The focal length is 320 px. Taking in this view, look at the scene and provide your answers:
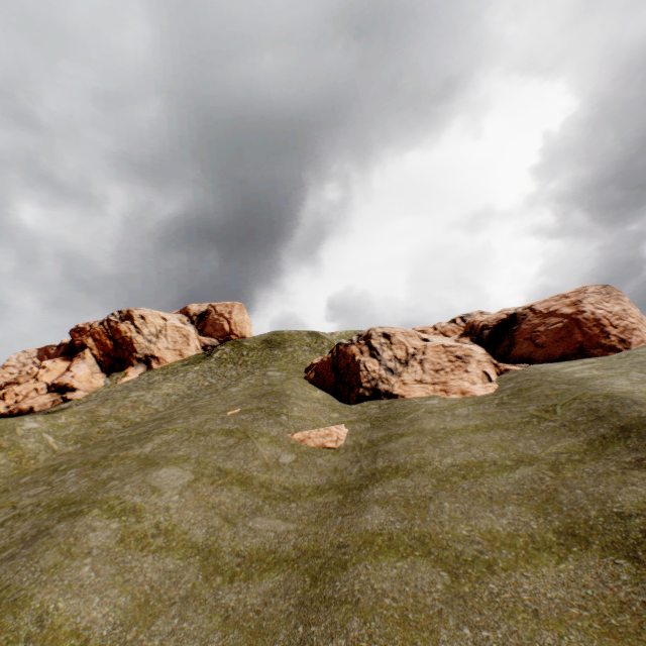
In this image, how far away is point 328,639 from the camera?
5691mm

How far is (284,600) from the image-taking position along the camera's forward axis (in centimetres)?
699

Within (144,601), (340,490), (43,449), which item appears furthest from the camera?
(43,449)

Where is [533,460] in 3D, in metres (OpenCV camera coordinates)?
(6.18, 4.05, 9.49)

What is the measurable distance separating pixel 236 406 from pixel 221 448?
7249 mm

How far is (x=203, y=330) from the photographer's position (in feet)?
178

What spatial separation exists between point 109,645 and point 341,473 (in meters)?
7.59

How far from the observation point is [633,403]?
9922mm

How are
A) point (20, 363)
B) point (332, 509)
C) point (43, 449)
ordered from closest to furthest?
point (332, 509), point (43, 449), point (20, 363)

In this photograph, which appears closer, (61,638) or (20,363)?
(61,638)

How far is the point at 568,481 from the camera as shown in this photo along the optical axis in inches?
318

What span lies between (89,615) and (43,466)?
14495 millimetres

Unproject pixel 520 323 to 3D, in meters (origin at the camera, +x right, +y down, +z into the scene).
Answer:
(14.91, 0.04, 24.41)

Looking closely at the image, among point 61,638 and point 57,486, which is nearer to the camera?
point 61,638

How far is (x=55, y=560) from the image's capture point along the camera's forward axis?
341 inches

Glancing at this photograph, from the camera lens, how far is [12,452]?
60.5 ft

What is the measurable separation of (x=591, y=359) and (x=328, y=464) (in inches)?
621

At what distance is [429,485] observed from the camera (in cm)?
951

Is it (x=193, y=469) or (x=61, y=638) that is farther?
(x=193, y=469)

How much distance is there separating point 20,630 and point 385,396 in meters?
18.2

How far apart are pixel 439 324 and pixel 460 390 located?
106ft

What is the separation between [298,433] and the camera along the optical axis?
16.8 meters

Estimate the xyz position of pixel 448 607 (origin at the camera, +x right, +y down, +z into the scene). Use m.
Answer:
(2.23, 5.04, 5.73)
